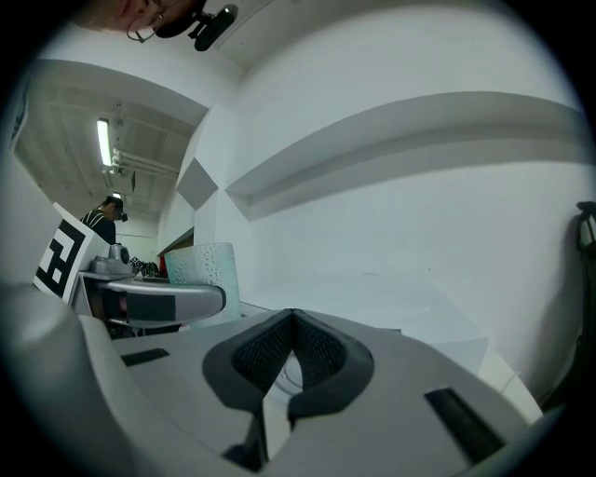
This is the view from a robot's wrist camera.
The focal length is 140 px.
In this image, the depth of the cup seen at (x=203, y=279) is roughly 4.3 in.
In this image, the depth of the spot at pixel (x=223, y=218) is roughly 25.2 in.
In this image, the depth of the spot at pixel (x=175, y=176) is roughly 79.8 in.
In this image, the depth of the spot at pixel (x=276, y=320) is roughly 3.5 in.
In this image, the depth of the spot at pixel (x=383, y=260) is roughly 15.0 in.
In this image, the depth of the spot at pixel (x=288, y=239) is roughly 23.0 in.
